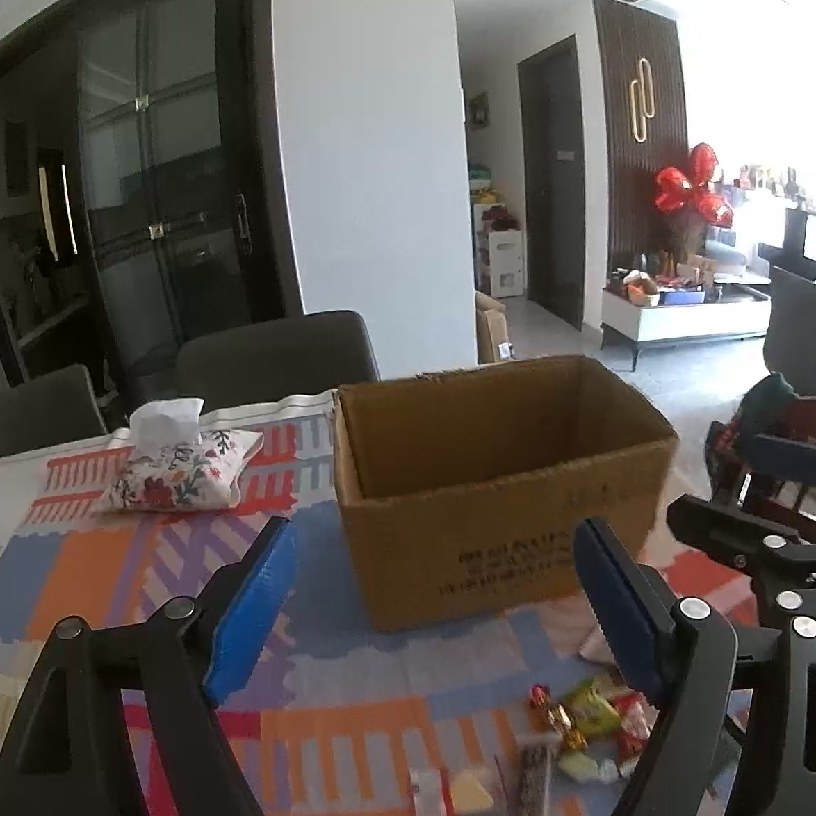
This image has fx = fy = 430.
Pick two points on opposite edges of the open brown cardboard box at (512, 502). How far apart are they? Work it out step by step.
True span ~ 20.5 cm
Edge pixels: (490, 365), (529, 604)
Span in pixels = sqrt((529 - 490)**2 + (604 - 365)**2) = 242 px
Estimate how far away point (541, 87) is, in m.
2.517
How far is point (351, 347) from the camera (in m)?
0.730
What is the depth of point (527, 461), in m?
0.429
